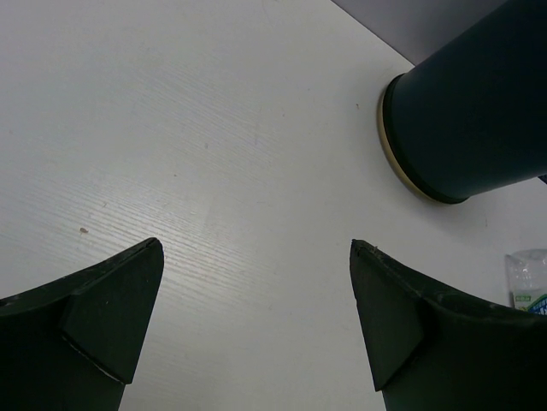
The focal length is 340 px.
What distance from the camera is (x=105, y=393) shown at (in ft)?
0.32

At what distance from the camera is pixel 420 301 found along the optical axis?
8.0cm

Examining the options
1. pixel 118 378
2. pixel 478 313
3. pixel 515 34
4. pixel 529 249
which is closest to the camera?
pixel 478 313

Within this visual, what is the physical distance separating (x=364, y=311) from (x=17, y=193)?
0.984ft

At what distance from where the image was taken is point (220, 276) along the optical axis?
34.4 cm

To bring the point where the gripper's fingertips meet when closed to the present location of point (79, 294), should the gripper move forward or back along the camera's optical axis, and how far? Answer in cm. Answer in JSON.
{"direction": "back", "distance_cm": 6.5}

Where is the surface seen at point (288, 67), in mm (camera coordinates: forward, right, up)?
(464, 30, 196)

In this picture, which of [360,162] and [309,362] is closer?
[309,362]

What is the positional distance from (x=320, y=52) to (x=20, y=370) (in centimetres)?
52.6

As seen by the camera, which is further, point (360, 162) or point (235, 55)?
point (360, 162)

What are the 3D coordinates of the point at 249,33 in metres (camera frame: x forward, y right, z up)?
(0.448, -0.024, 0.234)

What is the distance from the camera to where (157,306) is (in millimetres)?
310

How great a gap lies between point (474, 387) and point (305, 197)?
1.183 ft

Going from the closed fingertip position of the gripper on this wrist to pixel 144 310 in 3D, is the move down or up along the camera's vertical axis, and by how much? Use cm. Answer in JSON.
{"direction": "down", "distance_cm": 2.2}

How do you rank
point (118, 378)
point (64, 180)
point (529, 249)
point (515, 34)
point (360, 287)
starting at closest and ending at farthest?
point (118, 378), point (360, 287), point (64, 180), point (515, 34), point (529, 249)

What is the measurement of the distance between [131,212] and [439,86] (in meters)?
0.41

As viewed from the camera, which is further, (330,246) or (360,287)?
(330,246)

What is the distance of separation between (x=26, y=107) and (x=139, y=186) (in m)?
0.12

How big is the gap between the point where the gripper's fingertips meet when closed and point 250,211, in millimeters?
231

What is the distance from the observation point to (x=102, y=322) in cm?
9.6

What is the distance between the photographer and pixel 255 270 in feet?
1.19

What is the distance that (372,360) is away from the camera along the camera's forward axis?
11.7 cm

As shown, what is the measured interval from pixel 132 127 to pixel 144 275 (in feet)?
0.85

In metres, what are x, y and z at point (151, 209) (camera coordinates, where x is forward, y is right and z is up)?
(0.331, -0.114, -0.001)

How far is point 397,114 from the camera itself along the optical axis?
19.18 inches

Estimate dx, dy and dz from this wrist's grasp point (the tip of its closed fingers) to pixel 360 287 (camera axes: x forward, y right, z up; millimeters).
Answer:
(-18, 42, -14)

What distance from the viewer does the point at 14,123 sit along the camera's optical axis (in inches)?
11.65
